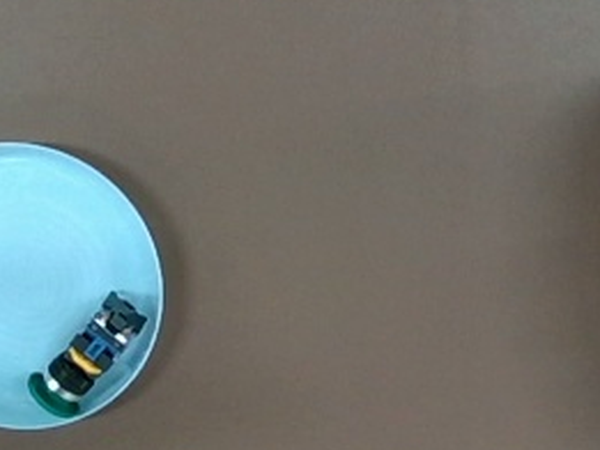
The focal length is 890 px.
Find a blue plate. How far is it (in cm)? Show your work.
Pixel: (8, 244)
Opposite edges: (18, 145), (18, 428)
Apparent span = 428 − 145 = 283 px
Actual span ≈ 18.2 cm
Depth = focal length × actual span / apparent span = 890 × 18.2 / 283 = 57.2 cm
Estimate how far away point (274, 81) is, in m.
0.549
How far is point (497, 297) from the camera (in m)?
0.563
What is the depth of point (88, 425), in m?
0.590
